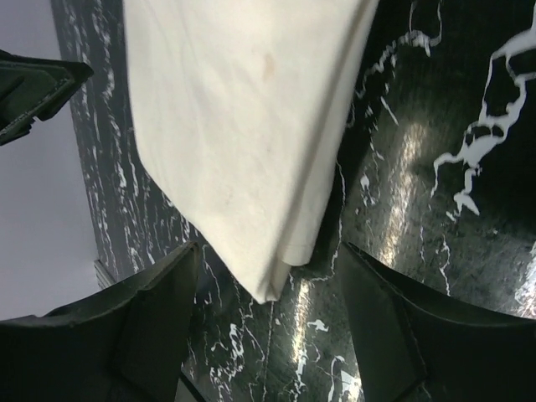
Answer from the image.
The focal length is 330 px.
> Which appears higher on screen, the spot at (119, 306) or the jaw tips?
The jaw tips
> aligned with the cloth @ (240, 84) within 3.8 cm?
Yes
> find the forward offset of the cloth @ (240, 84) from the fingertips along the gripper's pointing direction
12.2 cm
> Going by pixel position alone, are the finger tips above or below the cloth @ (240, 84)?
Below
